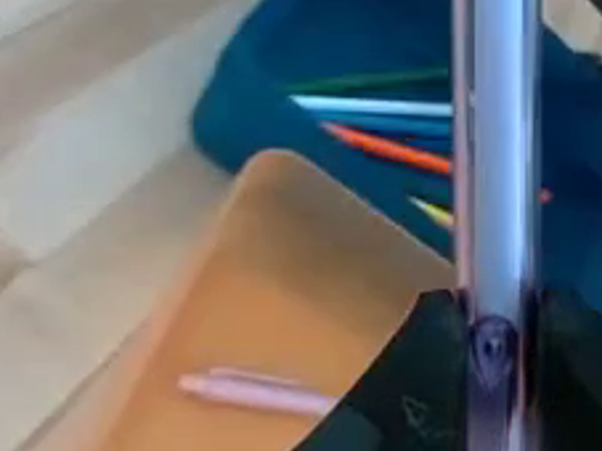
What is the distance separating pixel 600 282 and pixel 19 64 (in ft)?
1.07

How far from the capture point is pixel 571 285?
0.49m

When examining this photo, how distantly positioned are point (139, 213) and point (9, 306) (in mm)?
66

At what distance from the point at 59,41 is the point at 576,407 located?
342mm

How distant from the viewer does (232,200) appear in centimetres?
34.2

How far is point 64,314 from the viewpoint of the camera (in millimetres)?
331

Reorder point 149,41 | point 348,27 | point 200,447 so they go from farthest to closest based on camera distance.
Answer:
point 348,27 > point 149,41 > point 200,447

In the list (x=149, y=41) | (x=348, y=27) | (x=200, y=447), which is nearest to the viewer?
(x=200, y=447)

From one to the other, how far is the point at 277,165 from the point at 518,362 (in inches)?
9.27

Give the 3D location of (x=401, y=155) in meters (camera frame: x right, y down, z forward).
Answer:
(0.054, -0.037, 0.450)

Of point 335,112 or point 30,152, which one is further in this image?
point 335,112

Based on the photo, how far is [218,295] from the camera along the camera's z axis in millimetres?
366

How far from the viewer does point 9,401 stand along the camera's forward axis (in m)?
0.31

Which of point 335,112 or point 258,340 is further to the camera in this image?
point 335,112

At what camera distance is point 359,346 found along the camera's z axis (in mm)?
393

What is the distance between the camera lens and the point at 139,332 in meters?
0.34

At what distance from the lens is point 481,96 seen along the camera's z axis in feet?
0.32

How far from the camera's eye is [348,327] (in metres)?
0.39

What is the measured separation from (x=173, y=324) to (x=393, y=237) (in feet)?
0.31

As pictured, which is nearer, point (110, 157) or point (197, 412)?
point (197, 412)

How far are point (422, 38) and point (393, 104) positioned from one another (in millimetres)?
69

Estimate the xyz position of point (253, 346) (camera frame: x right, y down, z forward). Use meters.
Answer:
(-0.018, 0.049, 0.364)

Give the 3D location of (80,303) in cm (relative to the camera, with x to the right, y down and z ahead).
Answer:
(-8.1, 2.9, 33.6)
